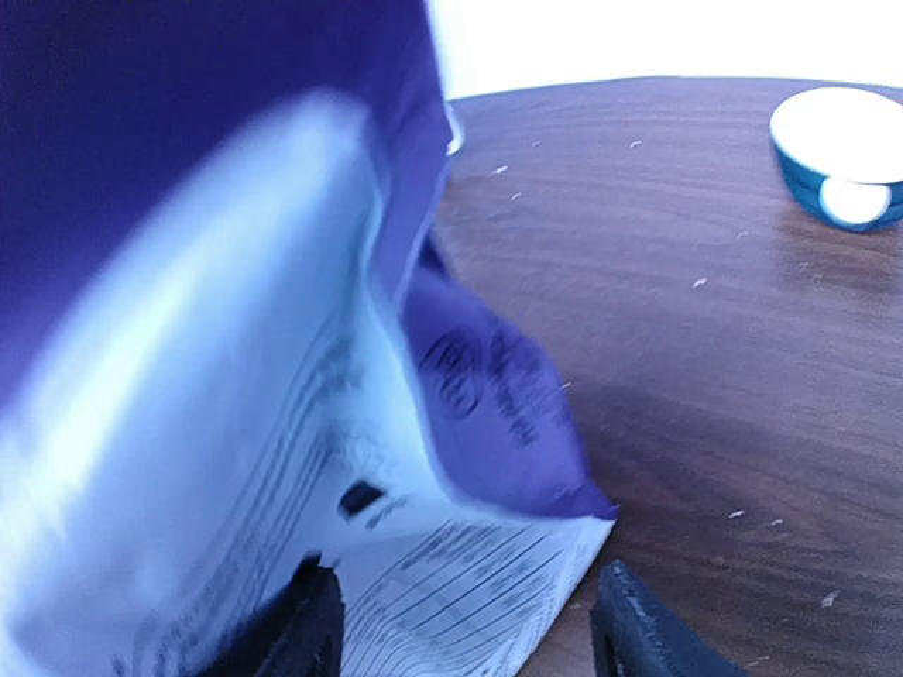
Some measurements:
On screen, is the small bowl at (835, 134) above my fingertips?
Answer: Yes
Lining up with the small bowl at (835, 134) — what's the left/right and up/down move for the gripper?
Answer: Right by 0.267 metres, up by 0.119 metres
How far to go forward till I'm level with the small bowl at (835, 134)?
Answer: ~0.222 metres
